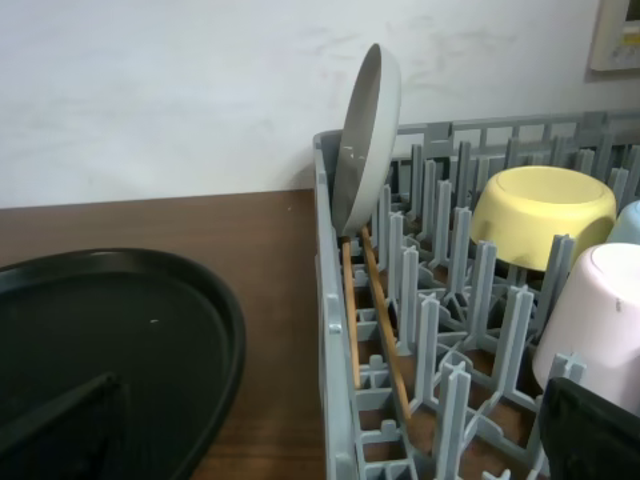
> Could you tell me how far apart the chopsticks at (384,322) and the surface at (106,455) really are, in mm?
~260 mm
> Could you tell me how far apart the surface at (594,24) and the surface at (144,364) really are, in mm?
~611 mm
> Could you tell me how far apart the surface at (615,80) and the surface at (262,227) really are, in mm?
~488 mm
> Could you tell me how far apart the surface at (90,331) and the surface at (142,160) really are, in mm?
~300 mm
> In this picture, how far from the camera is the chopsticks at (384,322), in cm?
~33 cm
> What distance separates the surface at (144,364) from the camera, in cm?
~34 cm
